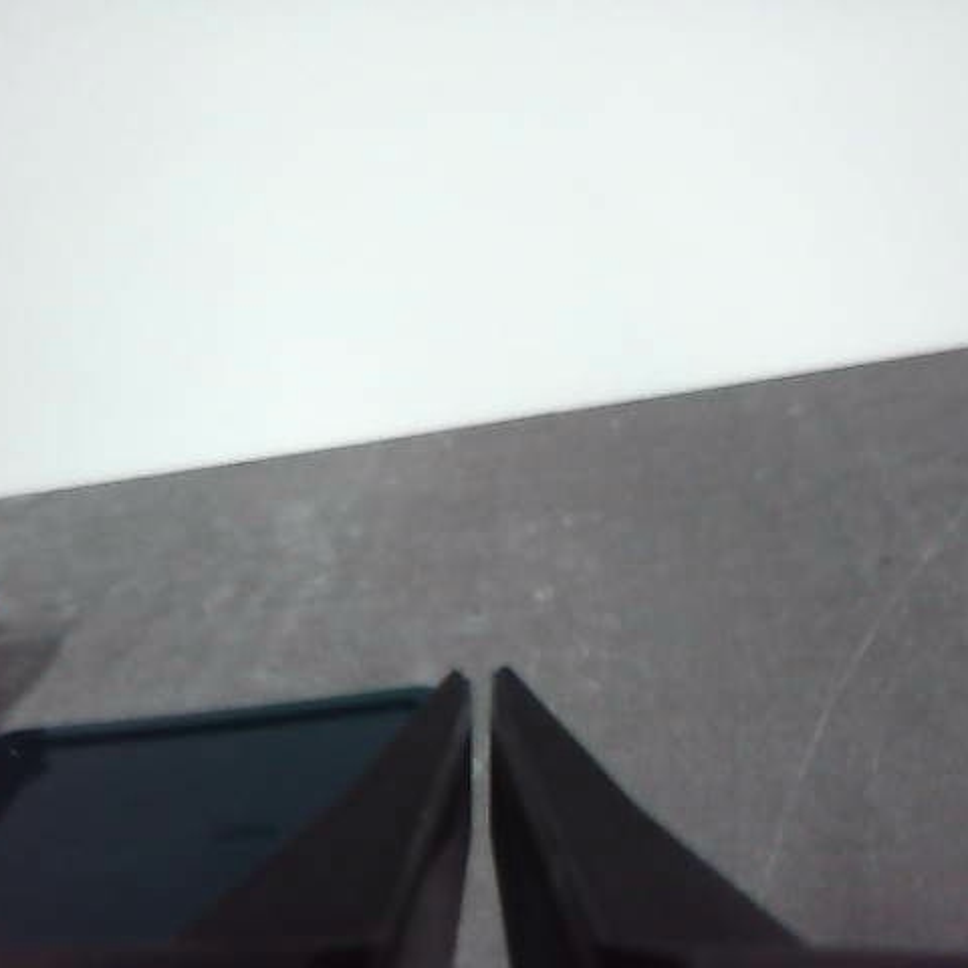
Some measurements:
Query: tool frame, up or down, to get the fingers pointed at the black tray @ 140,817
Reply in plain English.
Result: Shift down.
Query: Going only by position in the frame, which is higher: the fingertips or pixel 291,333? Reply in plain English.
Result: In the frame, pixel 291,333 appears higher than the fingertips.
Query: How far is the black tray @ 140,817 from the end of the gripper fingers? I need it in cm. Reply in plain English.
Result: I'd put it at 36.0 cm.
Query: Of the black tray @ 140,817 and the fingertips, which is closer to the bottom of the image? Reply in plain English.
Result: The black tray @ 140,817 is nearer the bottom of the image than the fingertips.
